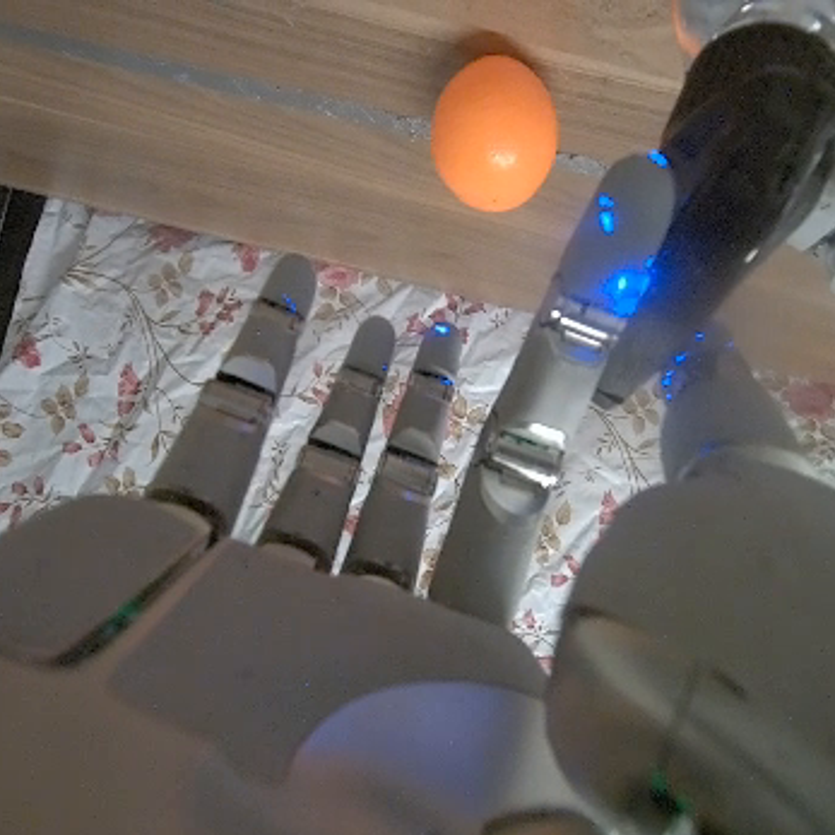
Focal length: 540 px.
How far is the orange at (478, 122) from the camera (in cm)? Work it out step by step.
Actual span ~ 6.9 cm
Endpoints: (431, 122), (557, 122)
Apparent span = 557 - 431 = 126 px
Distance = focal length * actual span / apparent span = 540 * 6.9 / 126 = 29.6 cm
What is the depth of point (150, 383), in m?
0.61
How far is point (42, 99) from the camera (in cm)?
44.3
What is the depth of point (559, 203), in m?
0.42
